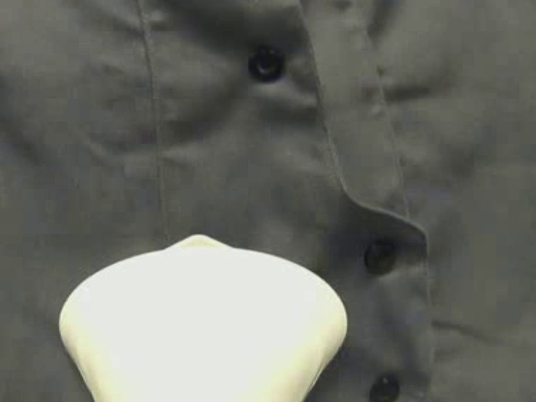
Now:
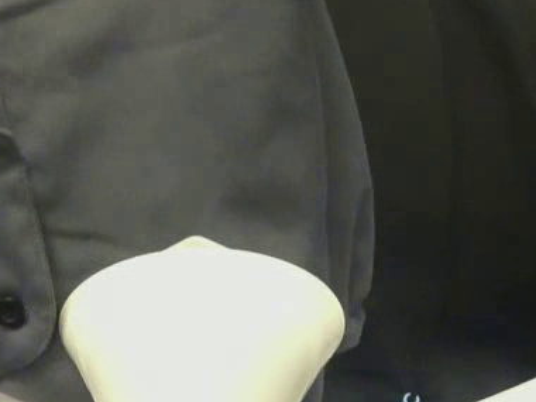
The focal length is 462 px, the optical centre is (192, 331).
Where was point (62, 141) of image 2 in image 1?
[470, 240]
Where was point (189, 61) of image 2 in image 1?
out of view
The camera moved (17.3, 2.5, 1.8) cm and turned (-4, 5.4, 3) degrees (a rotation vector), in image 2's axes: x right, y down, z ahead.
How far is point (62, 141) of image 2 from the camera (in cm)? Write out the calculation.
Same point in image 1: (470, 240)
Lens distortion: too large to triangulate
Depth by eye: about 18.4 cm
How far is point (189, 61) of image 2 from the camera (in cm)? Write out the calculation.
Same point in image 1: out of view, so can't triangulate
Depth by eye: about 17.0 cm
